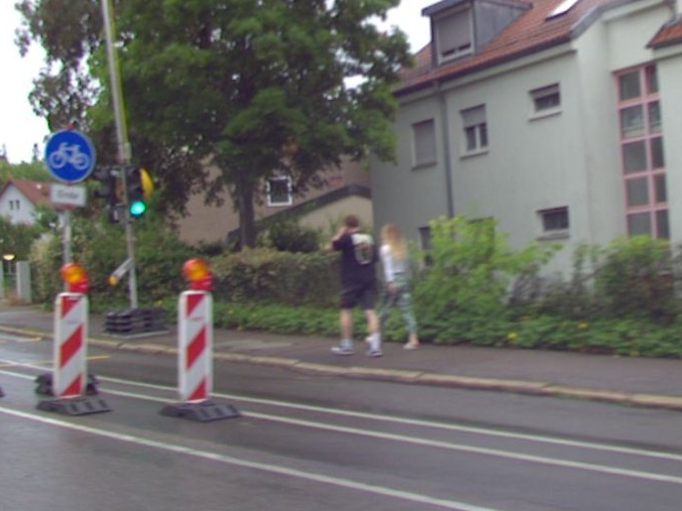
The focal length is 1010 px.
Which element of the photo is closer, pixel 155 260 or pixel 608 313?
pixel 608 313

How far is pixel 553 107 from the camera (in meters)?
22.3

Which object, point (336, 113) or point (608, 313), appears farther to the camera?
point (336, 113)

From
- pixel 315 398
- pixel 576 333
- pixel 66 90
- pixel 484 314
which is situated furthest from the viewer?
pixel 66 90

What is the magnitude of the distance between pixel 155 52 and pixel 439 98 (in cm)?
758

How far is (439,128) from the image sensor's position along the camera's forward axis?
25400 millimetres

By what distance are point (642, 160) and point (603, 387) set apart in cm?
1346

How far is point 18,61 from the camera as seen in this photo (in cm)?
2533

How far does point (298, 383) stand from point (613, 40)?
1292 cm

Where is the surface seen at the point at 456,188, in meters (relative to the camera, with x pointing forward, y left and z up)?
(24.94, -2.92, 1.62)

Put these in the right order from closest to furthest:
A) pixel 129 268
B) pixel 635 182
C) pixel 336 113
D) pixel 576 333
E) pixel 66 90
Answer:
1. pixel 576 333
2. pixel 129 268
3. pixel 336 113
4. pixel 635 182
5. pixel 66 90

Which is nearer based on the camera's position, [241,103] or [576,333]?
[576,333]

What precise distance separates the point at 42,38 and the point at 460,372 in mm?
16336

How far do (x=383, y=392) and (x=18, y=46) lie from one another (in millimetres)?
17857

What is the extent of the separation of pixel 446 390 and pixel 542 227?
12.1 meters

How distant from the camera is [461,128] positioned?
2483cm

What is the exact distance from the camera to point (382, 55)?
20.4 m

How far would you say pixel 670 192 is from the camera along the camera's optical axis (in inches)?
899

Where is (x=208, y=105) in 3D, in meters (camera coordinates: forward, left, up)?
(19.95, 2.55, 2.86)

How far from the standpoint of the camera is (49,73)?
81.3ft

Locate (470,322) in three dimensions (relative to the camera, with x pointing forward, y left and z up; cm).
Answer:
(1409, -185, -90)

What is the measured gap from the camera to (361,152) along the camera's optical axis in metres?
23.3

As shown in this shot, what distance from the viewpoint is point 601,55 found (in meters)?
21.8
